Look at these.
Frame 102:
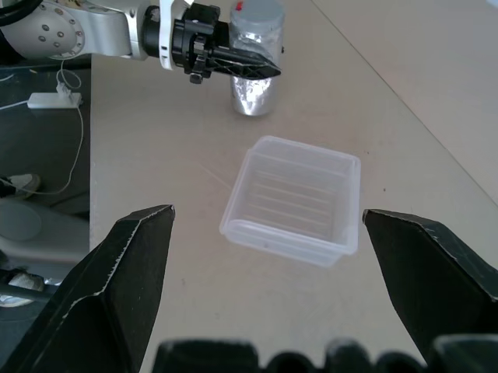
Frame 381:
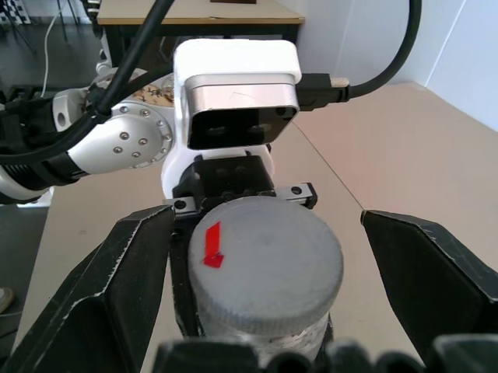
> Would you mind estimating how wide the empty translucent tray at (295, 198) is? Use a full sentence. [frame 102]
Measured across, the empty translucent tray at (295, 198) comes to 4.3 inches.
